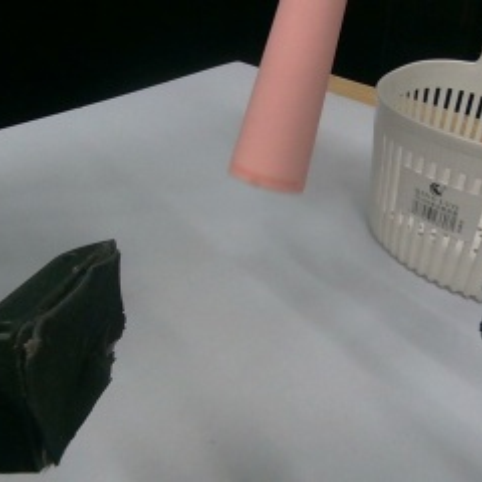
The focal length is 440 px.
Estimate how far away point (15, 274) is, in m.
0.30
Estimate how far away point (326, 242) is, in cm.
31.2
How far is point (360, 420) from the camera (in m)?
0.21
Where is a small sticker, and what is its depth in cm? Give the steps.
Position in the image: (448, 207)
Endpoints: (400, 191), (477, 221)
Size in the image = √((477 − 400)² + (221 − 191)²) = 83 px
Actual size ≈ 4.6 cm
Depth = focal length × actual size ÷ size in the image = 440 × 4.6 ÷ 83 = 24.4 cm
